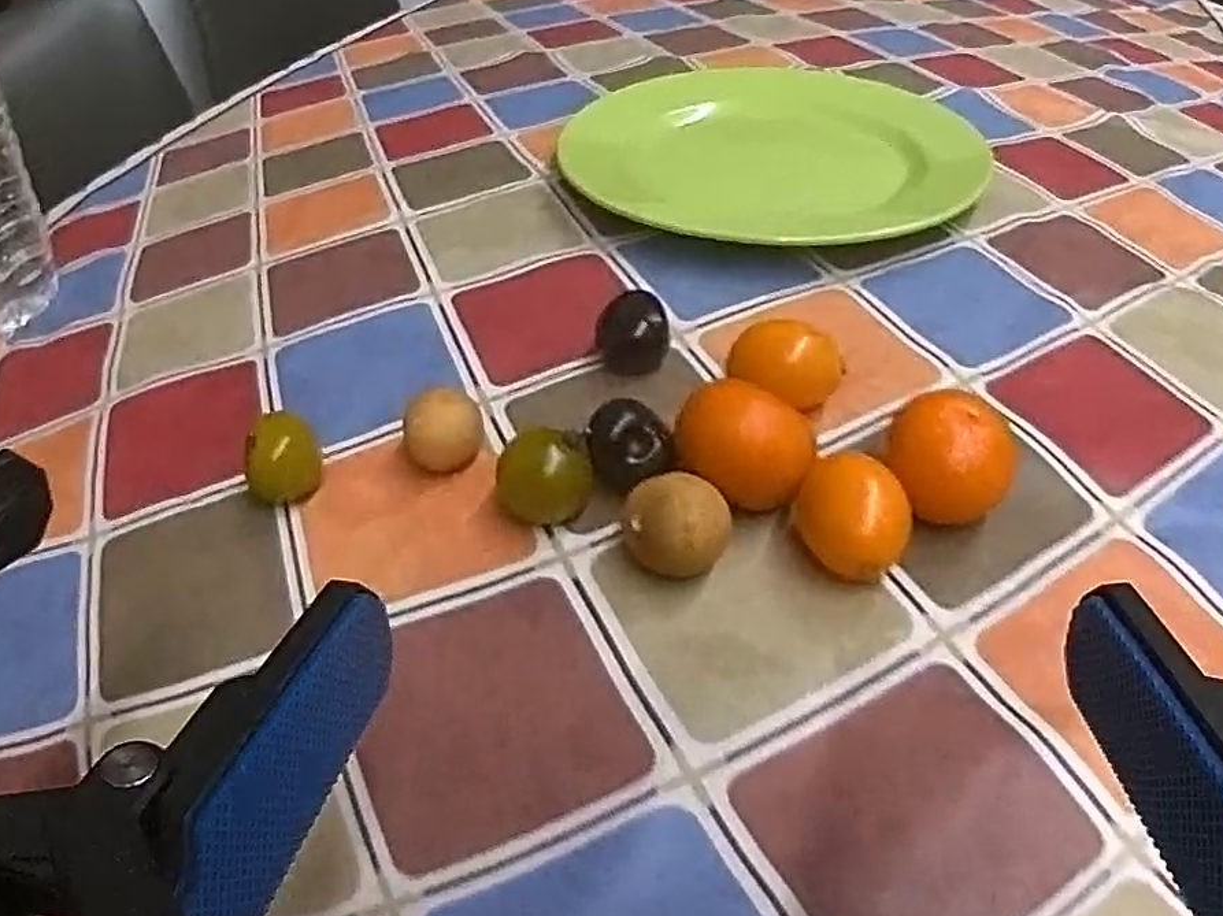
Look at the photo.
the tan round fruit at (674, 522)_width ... 3 cm
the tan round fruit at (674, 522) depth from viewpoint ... 21 cm
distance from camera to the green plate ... 44 cm
